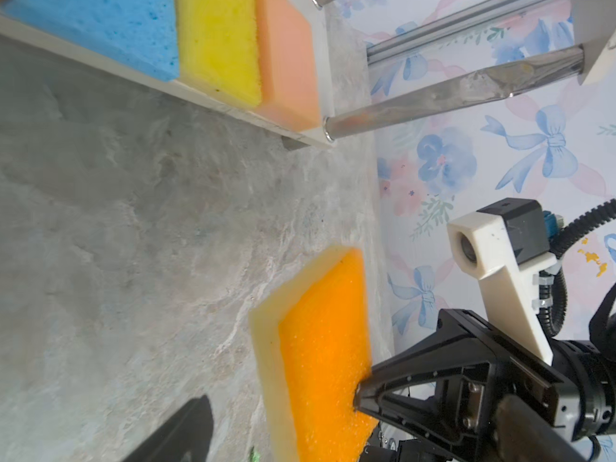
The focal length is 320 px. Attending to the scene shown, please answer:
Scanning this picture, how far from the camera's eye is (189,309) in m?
0.297

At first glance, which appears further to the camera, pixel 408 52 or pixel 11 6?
pixel 408 52

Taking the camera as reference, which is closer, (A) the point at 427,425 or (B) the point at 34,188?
(A) the point at 427,425

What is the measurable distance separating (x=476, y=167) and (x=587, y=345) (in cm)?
56.5

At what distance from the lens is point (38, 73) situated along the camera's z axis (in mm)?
229

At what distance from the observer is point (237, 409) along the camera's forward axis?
32.8 cm

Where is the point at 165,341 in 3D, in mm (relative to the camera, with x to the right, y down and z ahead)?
(-112, 84, 278)

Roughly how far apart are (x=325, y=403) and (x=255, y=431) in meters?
0.233

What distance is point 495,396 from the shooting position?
168 millimetres

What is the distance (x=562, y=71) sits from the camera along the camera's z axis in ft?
0.865

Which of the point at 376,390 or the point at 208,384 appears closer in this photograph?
the point at 376,390

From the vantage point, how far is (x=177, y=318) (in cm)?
28.7

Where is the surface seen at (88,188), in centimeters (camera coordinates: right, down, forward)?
(-14.8, -2.7, 24.4)

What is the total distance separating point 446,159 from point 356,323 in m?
0.650

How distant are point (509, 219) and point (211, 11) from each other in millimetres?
235

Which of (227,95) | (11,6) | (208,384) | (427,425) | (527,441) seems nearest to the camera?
(527,441)

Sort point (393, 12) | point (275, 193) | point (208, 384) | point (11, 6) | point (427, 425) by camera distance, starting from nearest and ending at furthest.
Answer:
1. point (11, 6)
2. point (427, 425)
3. point (208, 384)
4. point (275, 193)
5. point (393, 12)

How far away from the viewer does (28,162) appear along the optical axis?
0.720 feet

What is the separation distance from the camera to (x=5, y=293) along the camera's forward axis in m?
0.206

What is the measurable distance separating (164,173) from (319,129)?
0.178 meters

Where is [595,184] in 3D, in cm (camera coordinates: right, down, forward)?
(56.3, -8.6, 54.5)

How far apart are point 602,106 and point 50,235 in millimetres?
828

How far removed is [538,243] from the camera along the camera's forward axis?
162 millimetres
